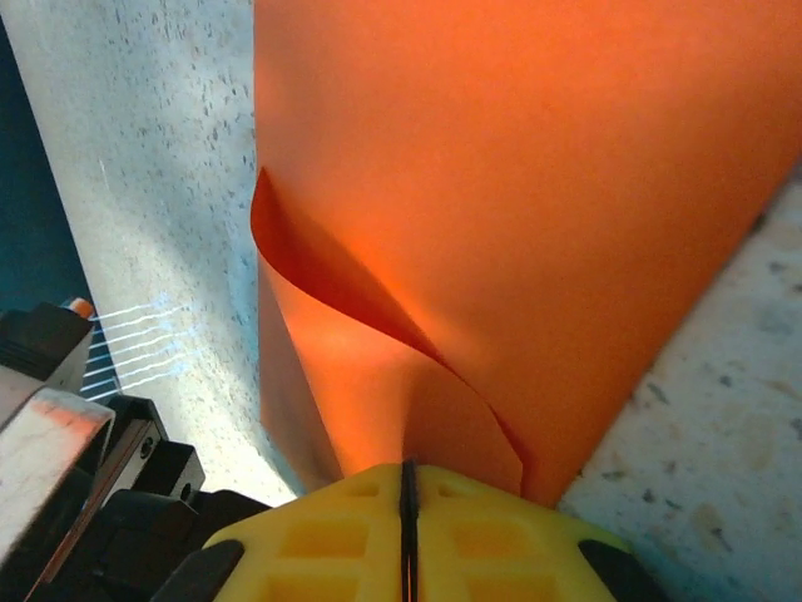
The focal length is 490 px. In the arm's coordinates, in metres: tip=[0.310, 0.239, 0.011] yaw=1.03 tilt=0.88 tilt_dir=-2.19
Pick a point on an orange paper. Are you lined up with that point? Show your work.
Orange paper: at (505, 188)
Spot straight below the gripper: (428, 476)
Error right in the picture ≈ 0.015 m
Error up in the picture ≈ 0.058 m
Picture right, in the arm's axes = (cos(yaw), sin(yaw)) = (cos(1.03), sin(1.03)) = (0.515, 0.857)
Picture up, in the arm's axes = (-sin(yaw), cos(yaw)) = (-0.857, 0.515)
Move = error right · picture right + error up · picture up = 0.015 · (0.515, 0.857) + 0.058 · (-0.857, 0.515) = (-0.042, 0.043) m
New position = tip + move = (0.310, 0.239) + (-0.042, 0.043) = (0.268, 0.282) m
Length of the move = √((-0.042)² + 0.043²) = 0.060 m
Lined up (within 0.02 m)? 0.060 ≥ 0.02, so no
